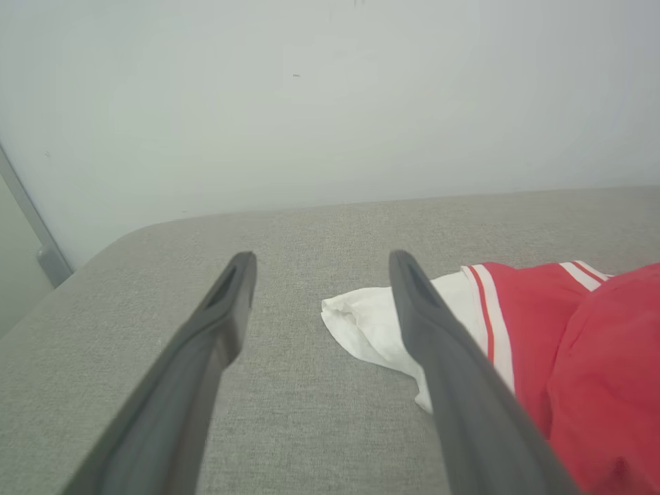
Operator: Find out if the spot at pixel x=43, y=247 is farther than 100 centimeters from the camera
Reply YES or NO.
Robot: NO.
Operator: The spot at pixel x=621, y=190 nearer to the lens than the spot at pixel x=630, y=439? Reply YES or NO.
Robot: NO.
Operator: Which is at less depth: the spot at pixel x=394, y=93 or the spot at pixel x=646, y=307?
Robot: The spot at pixel x=646, y=307.
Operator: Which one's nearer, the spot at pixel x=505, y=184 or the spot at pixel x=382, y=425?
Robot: The spot at pixel x=382, y=425.
